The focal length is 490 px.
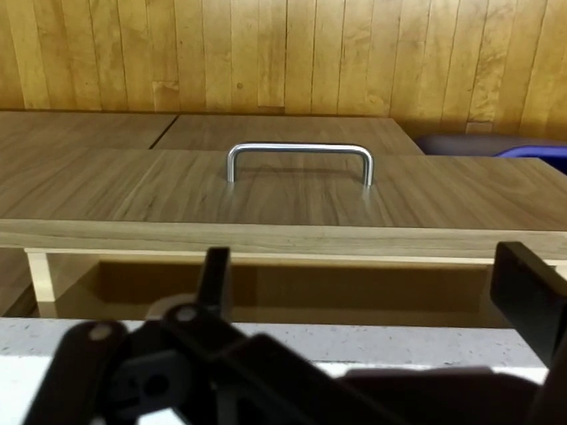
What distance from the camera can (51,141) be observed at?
2.592 feet

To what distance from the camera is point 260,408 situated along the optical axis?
0.087 meters

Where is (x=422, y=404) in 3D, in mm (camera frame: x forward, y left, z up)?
(86, -24, -34)

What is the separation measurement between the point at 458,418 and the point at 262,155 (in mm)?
356

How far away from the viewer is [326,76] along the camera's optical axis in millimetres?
1049

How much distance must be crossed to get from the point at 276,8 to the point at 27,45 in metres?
0.533

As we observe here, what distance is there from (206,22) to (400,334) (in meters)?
0.871

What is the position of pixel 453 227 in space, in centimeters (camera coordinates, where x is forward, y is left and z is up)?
(30.6, -10.6, -0.9)

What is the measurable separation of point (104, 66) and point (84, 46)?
2.18 inches

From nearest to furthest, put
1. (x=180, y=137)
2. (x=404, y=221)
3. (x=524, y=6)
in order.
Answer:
(x=404, y=221) < (x=180, y=137) < (x=524, y=6)

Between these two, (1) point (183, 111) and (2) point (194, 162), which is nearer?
(2) point (194, 162)

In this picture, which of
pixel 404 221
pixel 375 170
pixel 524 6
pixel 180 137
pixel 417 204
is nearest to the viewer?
pixel 404 221

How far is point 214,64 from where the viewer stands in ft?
3.402

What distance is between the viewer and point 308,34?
101.4 centimetres

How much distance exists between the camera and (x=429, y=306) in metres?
0.451

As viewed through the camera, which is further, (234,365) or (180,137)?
(180,137)

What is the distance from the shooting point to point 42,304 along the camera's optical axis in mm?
339

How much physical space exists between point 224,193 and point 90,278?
14.8 cm

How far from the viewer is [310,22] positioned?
1004 mm

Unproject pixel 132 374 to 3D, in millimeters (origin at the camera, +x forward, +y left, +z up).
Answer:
(103, 32, -35)

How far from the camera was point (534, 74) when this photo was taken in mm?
1051

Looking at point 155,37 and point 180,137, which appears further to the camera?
point 155,37

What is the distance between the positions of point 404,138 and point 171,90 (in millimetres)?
518
